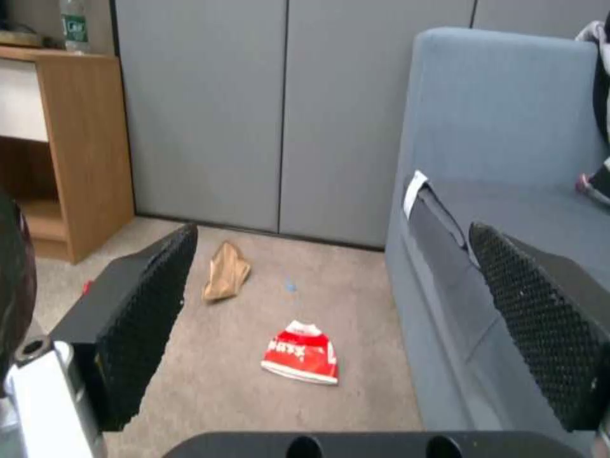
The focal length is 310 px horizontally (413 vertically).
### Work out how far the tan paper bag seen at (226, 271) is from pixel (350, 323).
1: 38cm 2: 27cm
1

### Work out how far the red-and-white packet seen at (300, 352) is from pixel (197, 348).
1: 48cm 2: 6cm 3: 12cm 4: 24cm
4

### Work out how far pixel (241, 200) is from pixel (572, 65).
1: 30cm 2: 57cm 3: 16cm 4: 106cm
4

